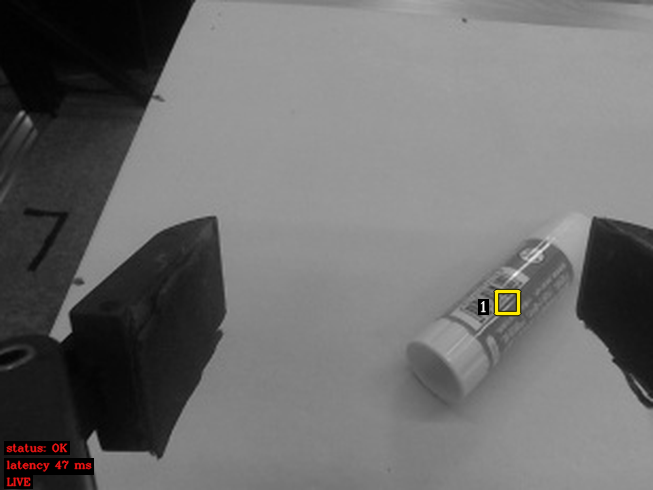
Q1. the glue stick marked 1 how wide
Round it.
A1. Roughly 2 centimeters

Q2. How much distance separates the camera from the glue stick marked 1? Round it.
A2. Roughly 16 centimeters

